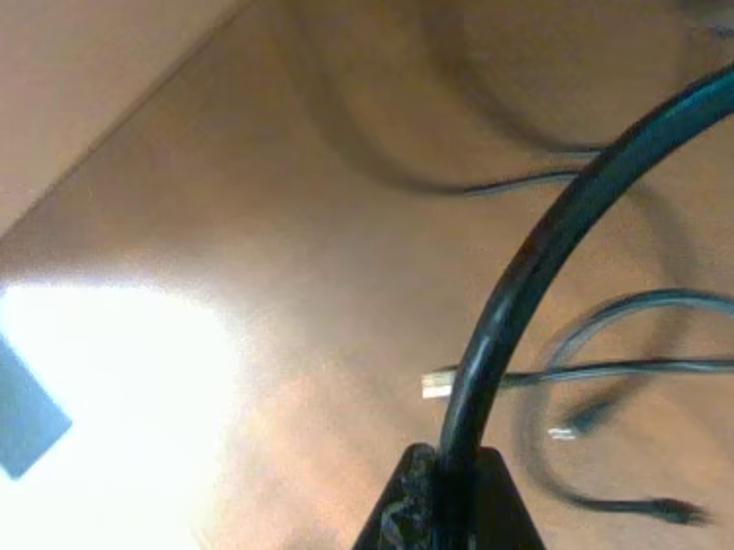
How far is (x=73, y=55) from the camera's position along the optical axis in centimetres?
48.9

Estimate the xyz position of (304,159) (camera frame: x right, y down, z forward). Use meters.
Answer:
(-0.047, -0.091, 0.509)

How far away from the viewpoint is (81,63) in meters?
0.497

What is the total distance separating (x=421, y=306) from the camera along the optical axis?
47.4cm

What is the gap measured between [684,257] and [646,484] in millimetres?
162

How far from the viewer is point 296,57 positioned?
519mm

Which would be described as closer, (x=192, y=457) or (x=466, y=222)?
(x=466, y=222)

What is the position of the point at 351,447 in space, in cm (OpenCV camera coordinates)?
(-0.9, 12.6, 47.9)

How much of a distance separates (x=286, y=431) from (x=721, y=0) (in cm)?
46.0

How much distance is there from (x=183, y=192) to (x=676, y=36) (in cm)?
40.2

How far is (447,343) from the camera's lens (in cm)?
46.6

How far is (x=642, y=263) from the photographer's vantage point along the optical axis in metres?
0.434

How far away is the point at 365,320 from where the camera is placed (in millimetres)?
485

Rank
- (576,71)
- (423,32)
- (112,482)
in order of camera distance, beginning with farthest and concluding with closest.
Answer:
(112,482), (423,32), (576,71)

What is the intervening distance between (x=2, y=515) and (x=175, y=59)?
38.6 cm

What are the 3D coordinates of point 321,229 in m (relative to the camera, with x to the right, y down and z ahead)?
(-0.032, -0.035, 0.500)

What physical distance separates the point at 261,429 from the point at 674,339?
0.311 m

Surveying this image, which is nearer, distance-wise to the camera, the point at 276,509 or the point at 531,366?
the point at 531,366

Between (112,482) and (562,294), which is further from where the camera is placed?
(112,482)

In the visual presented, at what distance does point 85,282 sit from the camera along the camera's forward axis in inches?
21.58

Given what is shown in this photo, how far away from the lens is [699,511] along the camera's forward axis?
41.0cm

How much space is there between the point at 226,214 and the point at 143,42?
14.7 centimetres

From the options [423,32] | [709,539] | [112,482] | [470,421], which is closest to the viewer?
[470,421]
